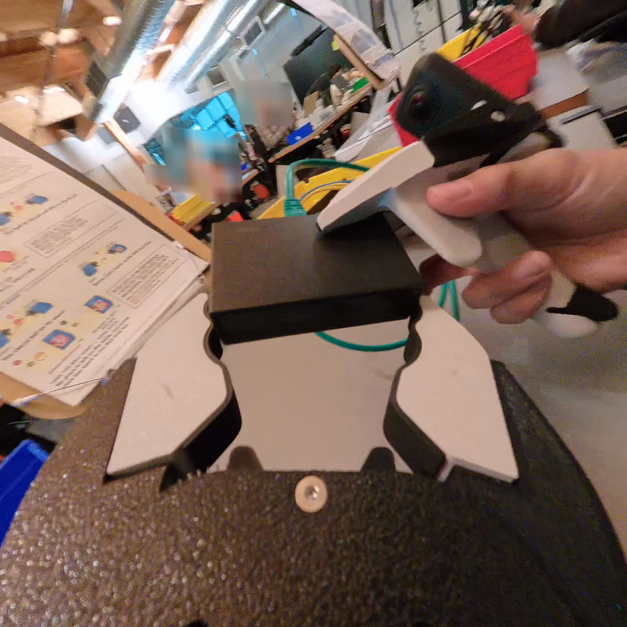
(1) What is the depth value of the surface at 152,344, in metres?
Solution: Estimated at 0.090 m.
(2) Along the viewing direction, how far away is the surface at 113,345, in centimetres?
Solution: It's about 36.7 cm away.
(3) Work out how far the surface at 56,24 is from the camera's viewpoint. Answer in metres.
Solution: Approximately 3.240 m.
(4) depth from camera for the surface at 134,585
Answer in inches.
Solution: Its depth is about 1.5 in.
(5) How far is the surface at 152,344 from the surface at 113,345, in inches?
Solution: Just about 14.1 in.
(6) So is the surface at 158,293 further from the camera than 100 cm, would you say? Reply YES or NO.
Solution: NO
